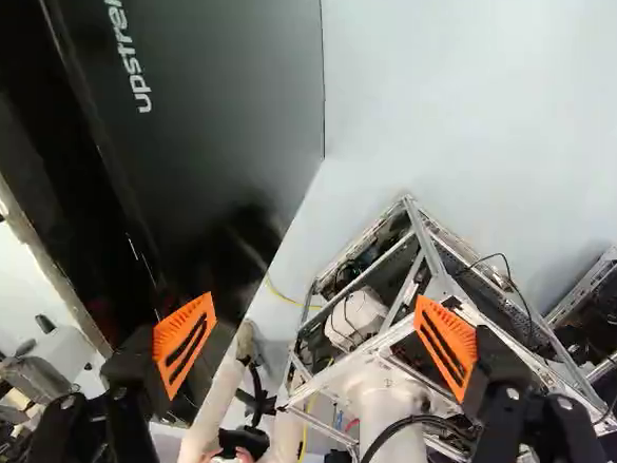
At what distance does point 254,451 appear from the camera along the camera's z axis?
1.089 metres

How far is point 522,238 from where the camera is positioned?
87.7 cm

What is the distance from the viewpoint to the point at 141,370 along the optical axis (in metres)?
0.106

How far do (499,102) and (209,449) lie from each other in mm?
1576

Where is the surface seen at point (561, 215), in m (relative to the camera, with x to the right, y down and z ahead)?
(0.849, -0.053, 0.817)

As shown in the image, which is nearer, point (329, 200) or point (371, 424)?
point (371, 424)

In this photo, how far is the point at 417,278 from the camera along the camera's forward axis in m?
0.487

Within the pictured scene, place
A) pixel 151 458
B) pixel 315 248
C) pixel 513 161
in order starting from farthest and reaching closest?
pixel 315 248 → pixel 513 161 → pixel 151 458

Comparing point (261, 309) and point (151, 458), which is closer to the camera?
point (151, 458)

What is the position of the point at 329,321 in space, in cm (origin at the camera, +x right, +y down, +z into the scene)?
(5.6, 23.8, 65.1)

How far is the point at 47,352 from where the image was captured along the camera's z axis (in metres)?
1.559

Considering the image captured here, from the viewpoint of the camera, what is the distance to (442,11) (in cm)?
65.2

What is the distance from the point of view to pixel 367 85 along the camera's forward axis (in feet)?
2.480

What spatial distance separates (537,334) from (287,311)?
0.951 m

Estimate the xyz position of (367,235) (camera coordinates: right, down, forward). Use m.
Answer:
(0.210, 0.017, 0.893)

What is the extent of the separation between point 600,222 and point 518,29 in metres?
0.680

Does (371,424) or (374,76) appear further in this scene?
(374,76)

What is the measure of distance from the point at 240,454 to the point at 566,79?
161.5 centimetres

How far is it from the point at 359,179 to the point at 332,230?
0.221 meters

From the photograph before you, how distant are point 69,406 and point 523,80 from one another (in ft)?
3.354

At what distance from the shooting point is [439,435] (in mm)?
560

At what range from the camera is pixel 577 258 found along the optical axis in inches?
34.36

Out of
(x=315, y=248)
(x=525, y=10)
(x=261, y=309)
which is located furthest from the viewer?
(x=261, y=309)
